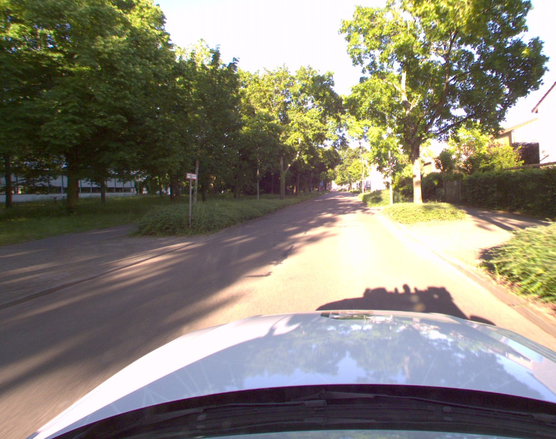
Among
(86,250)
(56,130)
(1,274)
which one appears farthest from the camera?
(56,130)

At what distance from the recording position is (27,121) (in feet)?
55.2

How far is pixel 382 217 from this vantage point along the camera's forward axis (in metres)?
16.1

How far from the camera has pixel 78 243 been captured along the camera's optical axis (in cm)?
1157

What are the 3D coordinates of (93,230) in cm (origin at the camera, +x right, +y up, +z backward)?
(-721, -33, -1504)

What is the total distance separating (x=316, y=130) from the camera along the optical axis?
3136 centimetres

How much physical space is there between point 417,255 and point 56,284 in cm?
697

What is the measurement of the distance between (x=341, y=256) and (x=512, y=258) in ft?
12.2

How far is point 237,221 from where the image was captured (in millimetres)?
15785

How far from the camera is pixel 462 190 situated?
19178 millimetres

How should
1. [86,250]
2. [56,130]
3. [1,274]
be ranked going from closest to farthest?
[1,274]
[86,250]
[56,130]

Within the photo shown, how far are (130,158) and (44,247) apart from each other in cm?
670

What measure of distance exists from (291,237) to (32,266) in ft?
20.7

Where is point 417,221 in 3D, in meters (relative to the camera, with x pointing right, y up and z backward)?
(5.56, -0.13, -12.12)

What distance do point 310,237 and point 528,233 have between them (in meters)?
6.96

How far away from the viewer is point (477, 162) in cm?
2161

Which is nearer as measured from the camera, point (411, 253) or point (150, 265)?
point (411, 253)

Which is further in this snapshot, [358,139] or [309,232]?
[358,139]

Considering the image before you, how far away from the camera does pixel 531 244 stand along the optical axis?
3962 millimetres

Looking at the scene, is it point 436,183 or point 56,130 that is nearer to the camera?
point 56,130

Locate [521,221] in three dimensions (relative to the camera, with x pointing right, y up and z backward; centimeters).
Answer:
(869, -15, -1015)

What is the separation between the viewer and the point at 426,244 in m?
7.97

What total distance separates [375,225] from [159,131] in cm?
1123
